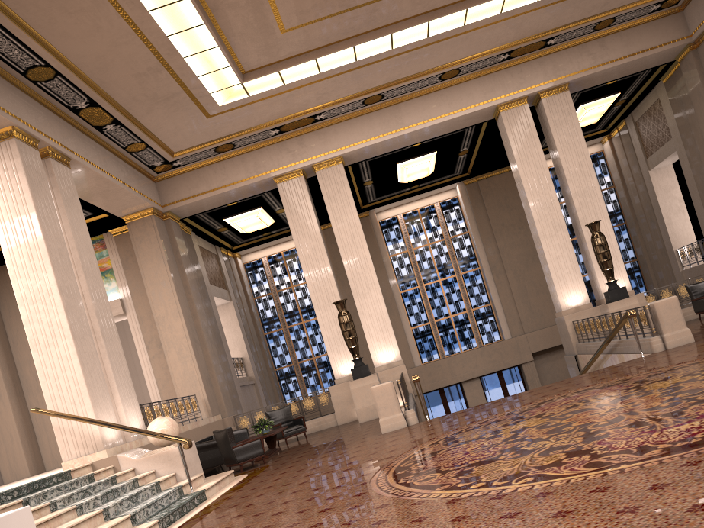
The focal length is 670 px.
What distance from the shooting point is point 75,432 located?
33.6ft

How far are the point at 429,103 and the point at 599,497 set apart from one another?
1421 cm

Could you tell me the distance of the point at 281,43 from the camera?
43.6ft

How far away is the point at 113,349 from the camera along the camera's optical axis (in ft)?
38.5

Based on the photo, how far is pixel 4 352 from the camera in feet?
55.4

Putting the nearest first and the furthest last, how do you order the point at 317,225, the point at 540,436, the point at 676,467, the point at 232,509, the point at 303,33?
1. the point at 676,467
2. the point at 540,436
3. the point at 232,509
4. the point at 303,33
5. the point at 317,225

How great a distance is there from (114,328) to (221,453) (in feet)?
9.70

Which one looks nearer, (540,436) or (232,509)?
(540,436)

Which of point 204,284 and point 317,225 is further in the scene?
point 204,284

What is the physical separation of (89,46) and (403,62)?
6.79 meters

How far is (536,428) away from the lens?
22.8 feet

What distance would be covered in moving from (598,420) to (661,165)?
16.9 meters

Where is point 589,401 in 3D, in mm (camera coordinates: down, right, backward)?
(1613, 2795, -7728)

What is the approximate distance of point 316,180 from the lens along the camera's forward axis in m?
18.5

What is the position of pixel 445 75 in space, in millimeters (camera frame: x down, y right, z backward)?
(-4420, 2208, -16544)

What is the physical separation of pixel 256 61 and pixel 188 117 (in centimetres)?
214

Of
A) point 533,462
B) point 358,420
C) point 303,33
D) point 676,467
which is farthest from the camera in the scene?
point 358,420

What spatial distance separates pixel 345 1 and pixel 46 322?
24.5 feet

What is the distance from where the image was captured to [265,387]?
22228 millimetres

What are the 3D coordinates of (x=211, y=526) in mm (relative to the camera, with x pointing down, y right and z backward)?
(2767, -1492, -6870)

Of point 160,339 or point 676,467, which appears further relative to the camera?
point 160,339

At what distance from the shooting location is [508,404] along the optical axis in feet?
32.1

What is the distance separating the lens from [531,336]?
881 inches
